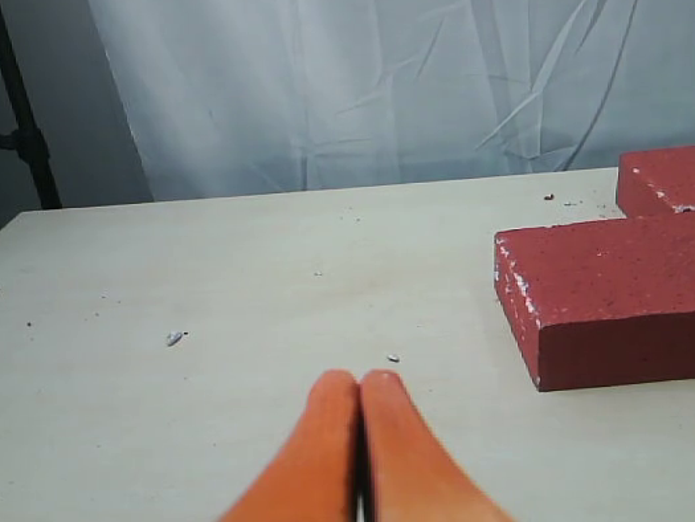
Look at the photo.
Going straight from the dark stand pole at (11, 80) to the spot at (192, 123) covers 198 mm.
Measured from the camera, the closer of the spot at (565, 235) and the dark stand pole at (11, 80) is the spot at (565, 235).
Relative to the camera, the spot at (129, 19) sits at a depth of 699 mm.
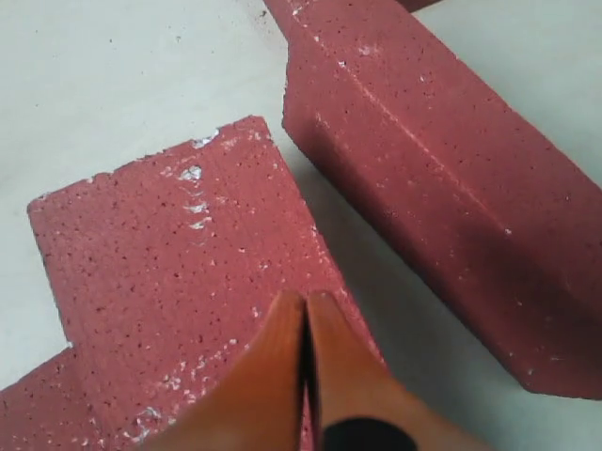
Going straight from the spot at (43, 424) to the spot at (152, 166) covers 136 mm.
Relative to the camera, the speckled brick at (180, 272) sits at a depth of 209 mm.
